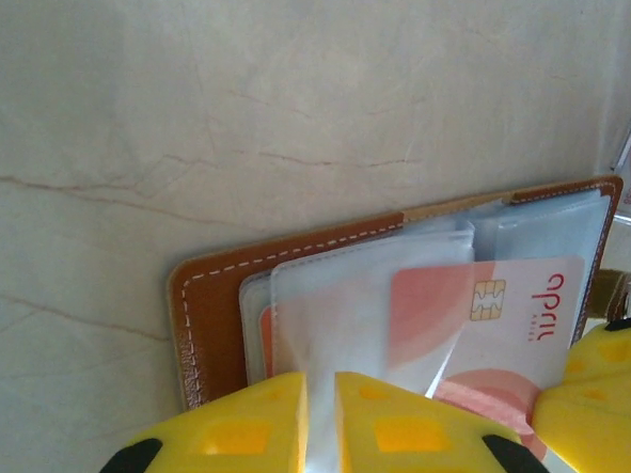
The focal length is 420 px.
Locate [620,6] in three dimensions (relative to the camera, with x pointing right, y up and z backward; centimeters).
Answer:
(9.8, 7.4, -13.3)

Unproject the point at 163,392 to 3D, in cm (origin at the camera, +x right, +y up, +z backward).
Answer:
(-3.1, -3.2, -8.5)

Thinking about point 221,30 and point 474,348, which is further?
point 474,348

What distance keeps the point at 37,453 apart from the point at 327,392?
0.06 m

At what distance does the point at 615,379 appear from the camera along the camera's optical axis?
0.12m

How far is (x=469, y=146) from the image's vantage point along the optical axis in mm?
114

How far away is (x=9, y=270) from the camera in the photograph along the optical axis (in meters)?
0.06

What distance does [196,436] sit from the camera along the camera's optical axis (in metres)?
0.07

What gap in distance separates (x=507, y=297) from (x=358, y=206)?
0.05 meters

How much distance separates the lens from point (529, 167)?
13.3cm

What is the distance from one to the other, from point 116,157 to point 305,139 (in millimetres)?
36

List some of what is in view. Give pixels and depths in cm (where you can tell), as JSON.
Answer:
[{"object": "clear pocket leaf", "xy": [344, 298]}, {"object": "card holder", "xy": [210, 319], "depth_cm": 8.2}, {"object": "red card", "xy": [525, 319], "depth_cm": 11.6}]

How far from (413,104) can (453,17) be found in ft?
0.07

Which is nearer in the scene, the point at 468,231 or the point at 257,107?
the point at 257,107

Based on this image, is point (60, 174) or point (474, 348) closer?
point (60, 174)

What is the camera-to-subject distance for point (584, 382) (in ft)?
0.39

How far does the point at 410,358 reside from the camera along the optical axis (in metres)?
0.11

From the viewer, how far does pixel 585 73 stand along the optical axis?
134 millimetres
